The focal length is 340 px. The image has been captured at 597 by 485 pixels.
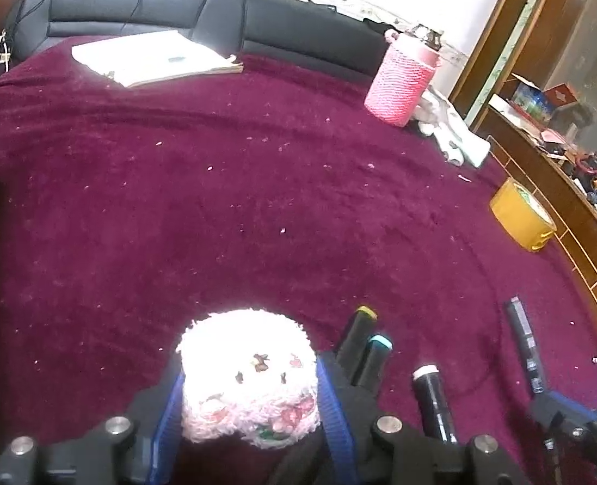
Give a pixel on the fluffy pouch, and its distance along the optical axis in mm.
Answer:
(250, 385), 94 mm

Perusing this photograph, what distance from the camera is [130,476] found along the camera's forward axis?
2.13 inches

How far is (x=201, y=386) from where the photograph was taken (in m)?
0.091

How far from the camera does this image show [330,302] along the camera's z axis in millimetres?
196

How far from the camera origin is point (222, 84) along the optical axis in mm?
384

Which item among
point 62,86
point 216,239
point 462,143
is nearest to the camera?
point 216,239

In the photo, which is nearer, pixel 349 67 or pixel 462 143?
pixel 462 143

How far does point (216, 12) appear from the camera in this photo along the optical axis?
106.6 centimetres

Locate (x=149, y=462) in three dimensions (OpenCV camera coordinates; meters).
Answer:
(-0.033, 0.050, 0.058)

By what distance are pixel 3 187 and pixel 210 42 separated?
4.019ft

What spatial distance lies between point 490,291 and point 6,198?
0.401 metres

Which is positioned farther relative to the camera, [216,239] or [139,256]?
[216,239]

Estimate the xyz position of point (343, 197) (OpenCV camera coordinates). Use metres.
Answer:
(0.039, -0.039, 0.285)

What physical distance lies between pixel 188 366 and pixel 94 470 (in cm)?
4.7

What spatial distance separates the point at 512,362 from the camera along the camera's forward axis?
0.746 ft

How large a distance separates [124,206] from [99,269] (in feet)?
0.171

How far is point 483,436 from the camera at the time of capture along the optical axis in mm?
68

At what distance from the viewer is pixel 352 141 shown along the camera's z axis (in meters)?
0.385
